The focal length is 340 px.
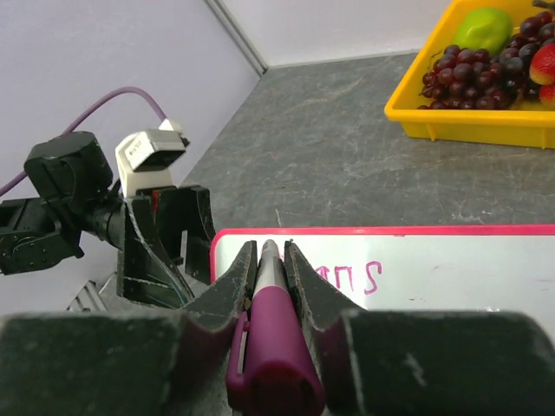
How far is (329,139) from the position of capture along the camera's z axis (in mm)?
601

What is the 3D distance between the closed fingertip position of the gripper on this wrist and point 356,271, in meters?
0.107

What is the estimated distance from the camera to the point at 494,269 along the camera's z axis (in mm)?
182

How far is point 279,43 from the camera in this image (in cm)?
85.0

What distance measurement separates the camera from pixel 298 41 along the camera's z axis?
0.801 metres

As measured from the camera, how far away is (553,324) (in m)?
0.166

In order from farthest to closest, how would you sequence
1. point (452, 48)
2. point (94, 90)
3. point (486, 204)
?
point (94, 90)
point (452, 48)
point (486, 204)

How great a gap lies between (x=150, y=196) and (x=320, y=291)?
28.3 centimetres

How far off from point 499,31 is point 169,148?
0.454 metres

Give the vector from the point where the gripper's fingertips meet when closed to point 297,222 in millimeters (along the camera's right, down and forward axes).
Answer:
(37, 3, 383)

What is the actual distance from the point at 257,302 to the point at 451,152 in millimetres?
435

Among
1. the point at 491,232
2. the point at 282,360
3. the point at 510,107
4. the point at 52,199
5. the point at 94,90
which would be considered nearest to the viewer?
the point at 282,360

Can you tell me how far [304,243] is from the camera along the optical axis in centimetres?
26.6

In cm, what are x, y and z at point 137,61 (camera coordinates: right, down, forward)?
(-31.6, -33.7, 76.8)

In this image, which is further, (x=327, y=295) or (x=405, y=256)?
(x=405, y=256)

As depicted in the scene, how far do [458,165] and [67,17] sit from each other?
764mm

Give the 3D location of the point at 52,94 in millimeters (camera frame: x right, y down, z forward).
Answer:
(-454, -231, 682)

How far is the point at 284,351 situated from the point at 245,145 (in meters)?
0.712

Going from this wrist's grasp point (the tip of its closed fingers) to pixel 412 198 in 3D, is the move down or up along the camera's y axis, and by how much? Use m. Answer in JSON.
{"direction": "up", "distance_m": 0.032}

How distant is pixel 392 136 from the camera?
0.520 meters

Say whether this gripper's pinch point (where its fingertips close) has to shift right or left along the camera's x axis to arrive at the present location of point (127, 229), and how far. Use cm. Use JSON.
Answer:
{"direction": "left", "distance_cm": 13.1}

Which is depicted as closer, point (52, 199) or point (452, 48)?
point (52, 199)

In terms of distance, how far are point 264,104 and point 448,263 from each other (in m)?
0.686

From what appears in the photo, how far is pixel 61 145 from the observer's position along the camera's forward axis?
333 mm

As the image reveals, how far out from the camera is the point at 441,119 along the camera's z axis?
0.409 m

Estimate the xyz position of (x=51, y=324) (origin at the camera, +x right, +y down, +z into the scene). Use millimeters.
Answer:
(-23, 12, 34)

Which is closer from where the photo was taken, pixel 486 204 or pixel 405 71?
pixel 486 204
